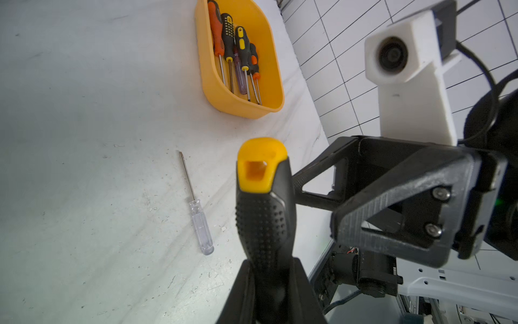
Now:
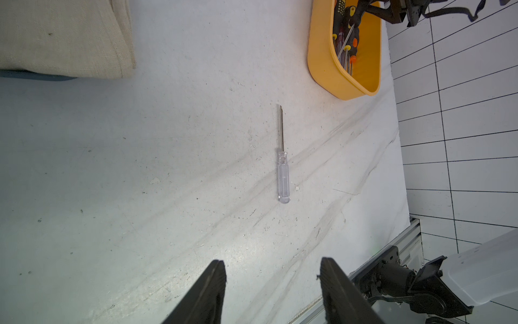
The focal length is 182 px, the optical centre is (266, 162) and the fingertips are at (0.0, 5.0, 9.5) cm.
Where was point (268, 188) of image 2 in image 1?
[186, 245]
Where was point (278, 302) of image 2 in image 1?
out of view
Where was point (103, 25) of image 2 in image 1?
out of view
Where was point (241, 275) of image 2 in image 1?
out of view
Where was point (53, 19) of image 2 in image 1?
out of view
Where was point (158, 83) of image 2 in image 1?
out of view
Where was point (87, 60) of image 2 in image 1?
out of view
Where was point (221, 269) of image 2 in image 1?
out of view
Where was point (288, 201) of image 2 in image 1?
[213, 250]
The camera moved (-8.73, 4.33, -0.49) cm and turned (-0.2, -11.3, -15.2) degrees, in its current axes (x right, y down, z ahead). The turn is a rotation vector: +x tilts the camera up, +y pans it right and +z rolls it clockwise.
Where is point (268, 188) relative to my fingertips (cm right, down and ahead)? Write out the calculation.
Match in image 1: (186, 245)
Lens distortion: small
Without the rotation = (186, 245) rotated by (0.2, 11.3, 15.2) degrees = (209, 221)
Disparity in x = 209 − 268 = -59 px
Pixels from centre = 209 − 266 = -57 px
Depth = (focal length × move right − pixels from centre × move ahead) ÷ disparity = (182 × (-8.73) − (-57) × (-0.49)) ÷ (-59) = (-1588.86 − 27.93) ÷ (-59) = -1616.79 ÷ (-59) = 27.4 cm
Right of the camera ≈ 0.4 cm
Down from the camera ≈ 3.7 cm
Offset = (right, down, depth) − fingertips = (0.4, 3.7, 27.4) − (0.0, 5.0, 9.5) = (0.4, -1.3, 17.9) cm
Between the fingers? no
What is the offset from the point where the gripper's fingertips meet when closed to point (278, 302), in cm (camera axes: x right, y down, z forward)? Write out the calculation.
Match in image 1: out of view, so can't triangulate
Estimated depth ≈ 27.2 cm
Right of the camera ≈ 1.8 cm
Down from the camera ≈ 19.6 cm
Offset = (right, down, depth) − fingertips = (1.8, 19.6, 27.2) − (0.0, 5.0, 9.5) = (1.8, 14.6, 17.7) cm
Between the fingers? no
